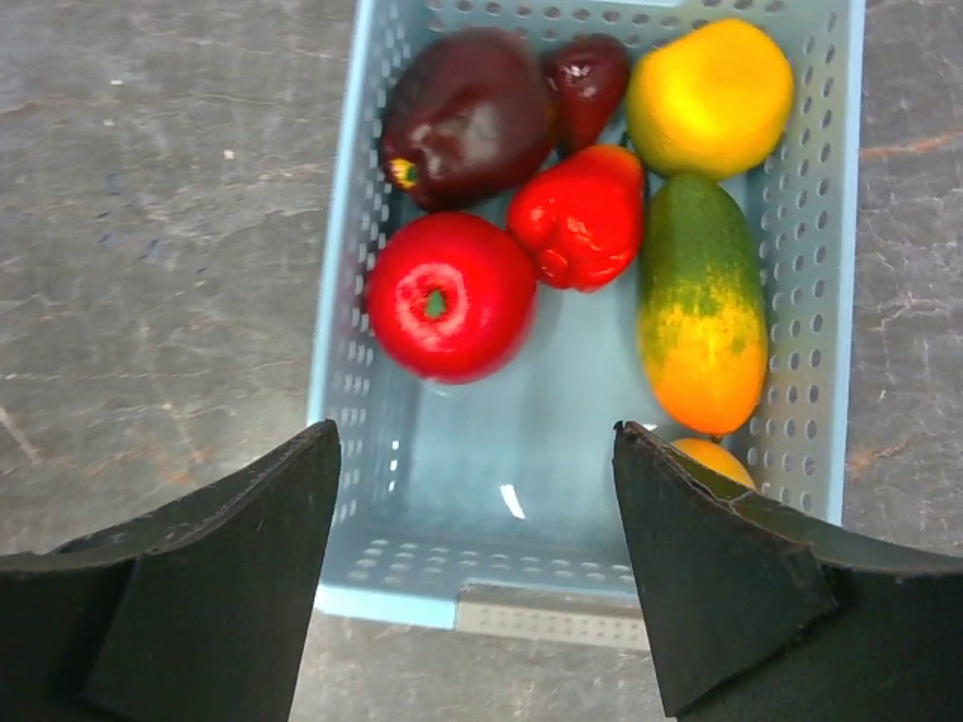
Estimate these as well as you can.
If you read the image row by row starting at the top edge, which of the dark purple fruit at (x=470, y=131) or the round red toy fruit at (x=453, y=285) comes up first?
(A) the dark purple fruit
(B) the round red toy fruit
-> (A)
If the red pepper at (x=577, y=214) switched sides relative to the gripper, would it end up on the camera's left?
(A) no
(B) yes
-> (B)
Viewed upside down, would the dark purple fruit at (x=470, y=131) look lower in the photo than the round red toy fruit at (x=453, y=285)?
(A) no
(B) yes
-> (B)
